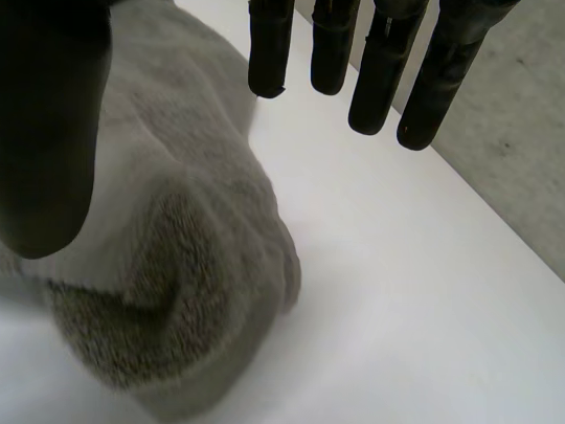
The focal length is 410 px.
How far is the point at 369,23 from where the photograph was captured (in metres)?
0.719

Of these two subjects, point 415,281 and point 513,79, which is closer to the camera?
point 415,281

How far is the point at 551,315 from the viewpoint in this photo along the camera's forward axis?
541mm

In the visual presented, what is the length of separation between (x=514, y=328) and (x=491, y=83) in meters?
0.351

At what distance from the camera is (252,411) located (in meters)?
0.313

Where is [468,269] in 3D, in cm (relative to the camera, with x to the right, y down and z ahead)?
(22.9, 7.1, 52.2)

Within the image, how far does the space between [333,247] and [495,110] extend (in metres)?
0.368

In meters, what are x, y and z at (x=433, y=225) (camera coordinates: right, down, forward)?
(0.195, 0.018, 0.544)

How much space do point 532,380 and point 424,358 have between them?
143 millimetres

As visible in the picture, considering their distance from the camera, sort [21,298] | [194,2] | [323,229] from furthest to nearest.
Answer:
[194,2] → [323,229] → [21,298]

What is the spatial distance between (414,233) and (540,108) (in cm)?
26.9

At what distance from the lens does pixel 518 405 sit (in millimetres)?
429

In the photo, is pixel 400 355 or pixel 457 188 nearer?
pixel 400 355

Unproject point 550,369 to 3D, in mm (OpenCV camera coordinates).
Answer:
(303, 178, 481)

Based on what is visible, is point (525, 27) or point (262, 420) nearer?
point (262, 420)

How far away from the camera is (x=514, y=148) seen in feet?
2.014

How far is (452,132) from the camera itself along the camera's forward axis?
26.16 inches

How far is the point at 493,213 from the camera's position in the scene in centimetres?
63.2

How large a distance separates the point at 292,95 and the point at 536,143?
35.2 cm

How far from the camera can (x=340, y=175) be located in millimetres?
520

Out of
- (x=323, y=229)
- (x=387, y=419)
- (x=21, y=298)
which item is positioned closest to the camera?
(x=21, y=298)

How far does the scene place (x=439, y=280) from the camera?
0.488 metres

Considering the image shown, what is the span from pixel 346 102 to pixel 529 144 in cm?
26.6
